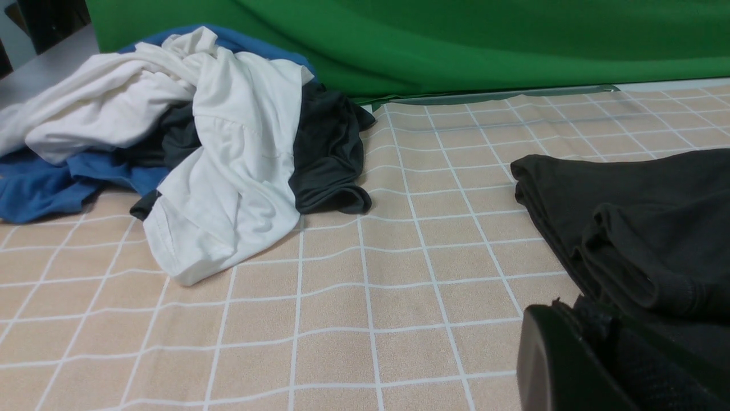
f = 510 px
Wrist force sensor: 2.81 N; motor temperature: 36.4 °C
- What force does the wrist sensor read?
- 2.81 N
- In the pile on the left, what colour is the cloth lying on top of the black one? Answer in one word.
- White
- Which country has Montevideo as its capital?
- Uruguay
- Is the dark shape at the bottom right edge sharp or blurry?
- Somewhat blurry
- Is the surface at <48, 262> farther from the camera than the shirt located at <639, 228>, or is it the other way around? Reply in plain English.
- Out of the surface at <48, 262> and the shirt located at <639, 228>, the one further from the camera is the surface at <48, 262>.
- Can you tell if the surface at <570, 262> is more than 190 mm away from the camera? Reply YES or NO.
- YES
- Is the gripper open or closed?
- Can't tell from this view
